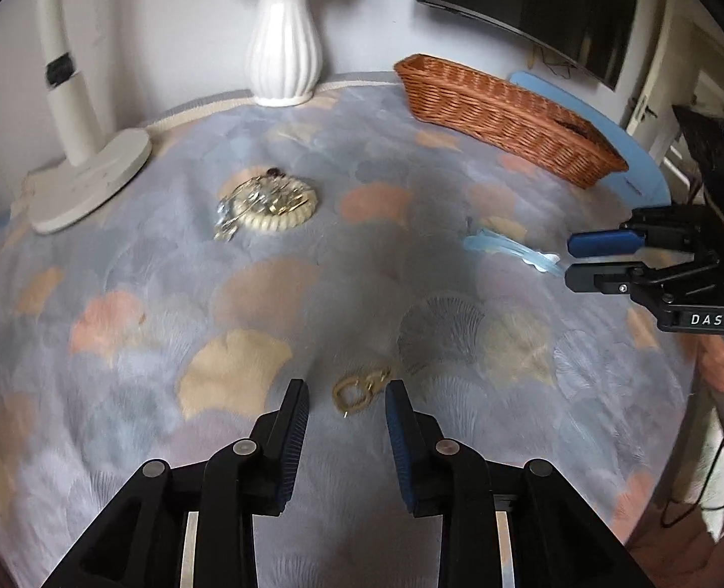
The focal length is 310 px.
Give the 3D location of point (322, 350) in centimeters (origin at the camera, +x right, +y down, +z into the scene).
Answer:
(-1.8, 2.6, 14.0)

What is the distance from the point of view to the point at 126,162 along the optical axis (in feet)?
0.665

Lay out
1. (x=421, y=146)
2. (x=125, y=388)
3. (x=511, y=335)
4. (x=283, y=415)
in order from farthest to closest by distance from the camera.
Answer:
(x=421, y=146), (x=511, y=335), (x=125, y=388), (x=283, y=415)

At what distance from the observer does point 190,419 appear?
11.1 centimetres

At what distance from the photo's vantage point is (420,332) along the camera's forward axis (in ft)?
0.497

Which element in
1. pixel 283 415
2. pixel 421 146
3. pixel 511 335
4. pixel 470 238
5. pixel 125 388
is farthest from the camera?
pixel 421 146

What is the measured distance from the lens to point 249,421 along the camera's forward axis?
116 millimetres

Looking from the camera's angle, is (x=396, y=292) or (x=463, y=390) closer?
(x=463, y=390)

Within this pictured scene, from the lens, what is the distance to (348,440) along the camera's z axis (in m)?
0.117

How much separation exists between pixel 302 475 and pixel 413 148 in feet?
0.907

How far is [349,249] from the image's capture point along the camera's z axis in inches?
7.08

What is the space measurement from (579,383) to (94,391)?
0.867 feet

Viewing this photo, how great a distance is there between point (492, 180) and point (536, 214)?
0.052m

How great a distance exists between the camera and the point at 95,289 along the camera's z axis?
14.2 centimetres

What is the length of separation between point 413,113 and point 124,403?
1.221 ft

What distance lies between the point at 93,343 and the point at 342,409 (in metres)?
0.142

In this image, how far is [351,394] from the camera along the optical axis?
12.9 cm

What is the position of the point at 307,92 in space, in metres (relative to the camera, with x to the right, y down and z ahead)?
(-0.062, -0.243, 0.312)

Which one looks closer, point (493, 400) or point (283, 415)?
point (283, 415)

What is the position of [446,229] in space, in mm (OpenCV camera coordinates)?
(57, -44, 202)

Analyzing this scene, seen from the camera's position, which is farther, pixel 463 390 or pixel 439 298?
pixel 439 298

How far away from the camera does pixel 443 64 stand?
14.06 inches

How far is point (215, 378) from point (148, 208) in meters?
0.156
